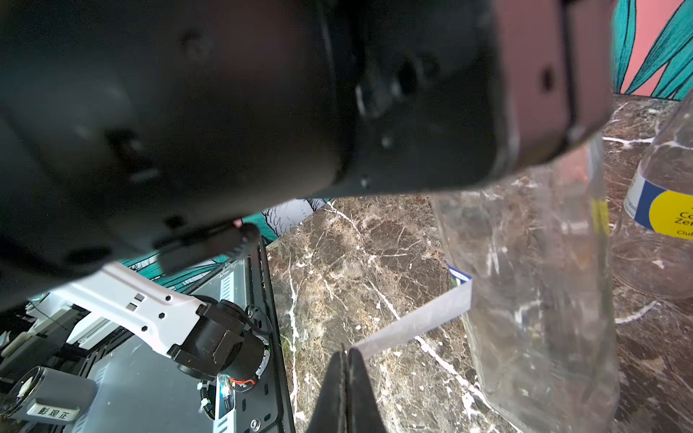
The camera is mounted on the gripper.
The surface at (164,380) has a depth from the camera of 18.7 inches.
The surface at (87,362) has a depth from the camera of 25.6 inches.
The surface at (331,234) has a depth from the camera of 20.7 inches.
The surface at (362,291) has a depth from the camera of 15.9 inches.
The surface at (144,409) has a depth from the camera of 17.9 inches.
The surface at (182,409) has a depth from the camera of 16.3 inches.
